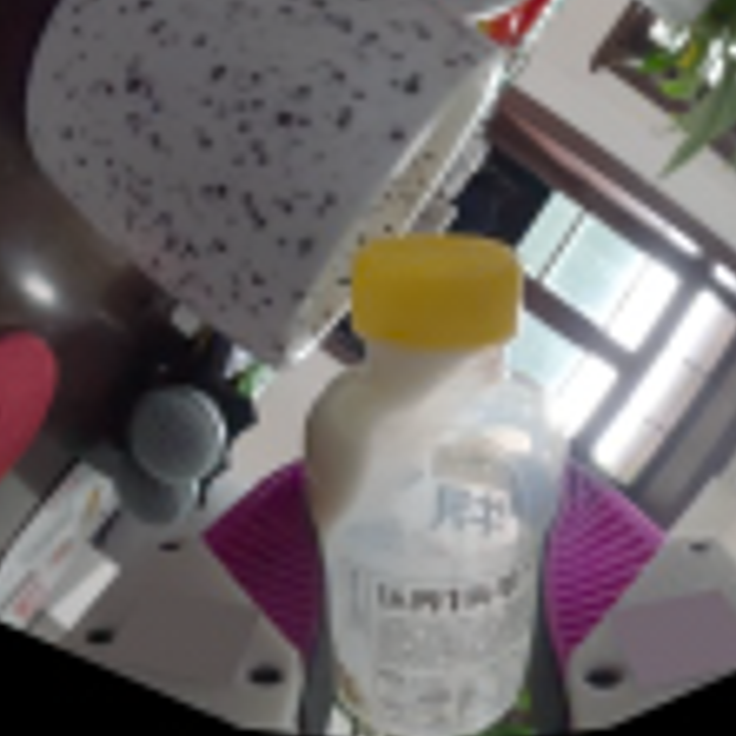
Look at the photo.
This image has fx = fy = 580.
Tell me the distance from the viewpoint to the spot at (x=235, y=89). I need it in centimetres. Roughly 8.5 centimetres from the viewpoint.
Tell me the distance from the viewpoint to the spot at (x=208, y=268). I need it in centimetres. Roughly 10.1 centimetres from the viewpoint.
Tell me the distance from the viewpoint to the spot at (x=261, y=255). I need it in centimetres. Roughly 9.4 centimetres from the viewpoint.
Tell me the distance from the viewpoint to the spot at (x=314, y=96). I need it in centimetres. Roughly 8.5 centimetres from the viewpoint.
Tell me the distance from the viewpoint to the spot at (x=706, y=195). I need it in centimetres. Roughly 285.1 centimetres from the viewpoint.
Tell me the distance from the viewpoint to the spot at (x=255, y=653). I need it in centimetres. Roughly 8.4 centimetres from the viewpoint.
